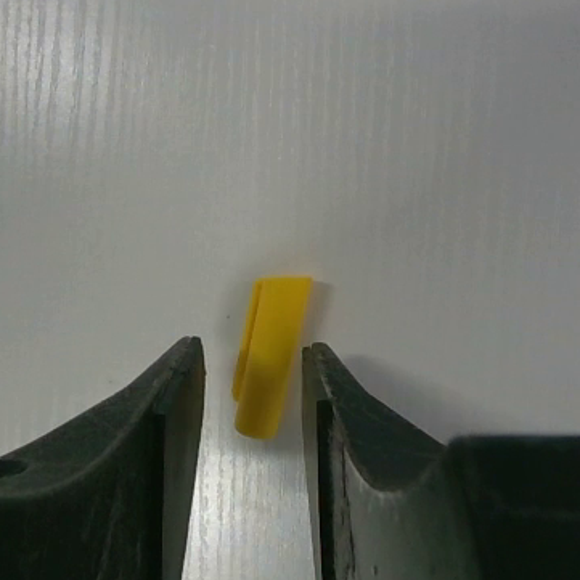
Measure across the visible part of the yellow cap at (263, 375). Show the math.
Actual span: about 4.1 cm
Edges: (250, 437), (285, 275)
Span in the image = sqrt((285 - 250)^2 + (437 - 275)^2) = 166 px
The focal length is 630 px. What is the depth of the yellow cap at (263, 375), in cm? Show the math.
Depth = focal length * actual span / span in the image = 630 * 4.1 / 166 = 15.6 cm
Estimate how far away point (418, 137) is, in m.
0.152
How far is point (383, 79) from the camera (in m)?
0.152
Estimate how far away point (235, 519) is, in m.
0.166
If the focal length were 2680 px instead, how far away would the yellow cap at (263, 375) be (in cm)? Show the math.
Depth = focal length * actual span / span in the image = 2680 * 4.1 / 166 = 66.2 cm
